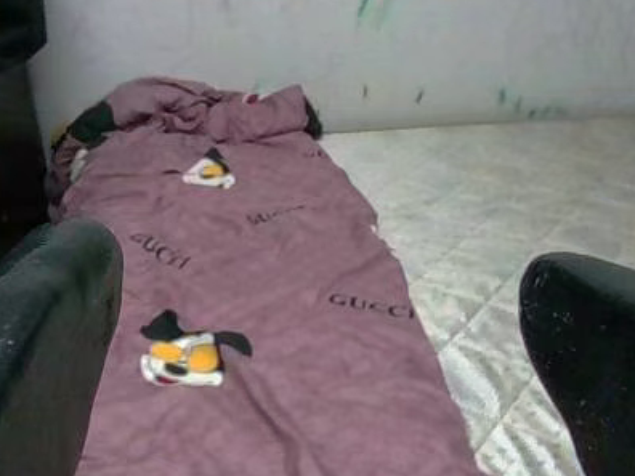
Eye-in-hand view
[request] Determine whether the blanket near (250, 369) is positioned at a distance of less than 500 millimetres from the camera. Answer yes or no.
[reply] No.
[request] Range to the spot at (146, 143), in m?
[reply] Around 1.137 metres.
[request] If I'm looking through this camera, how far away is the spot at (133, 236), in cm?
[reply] Around 87.7 centimetres.
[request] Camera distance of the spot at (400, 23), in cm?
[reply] Around 131.6 centimetres.
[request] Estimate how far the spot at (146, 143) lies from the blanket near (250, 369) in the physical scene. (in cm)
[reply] Around 62.3 centimetres.
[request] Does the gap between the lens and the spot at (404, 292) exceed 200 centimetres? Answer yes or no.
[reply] No.
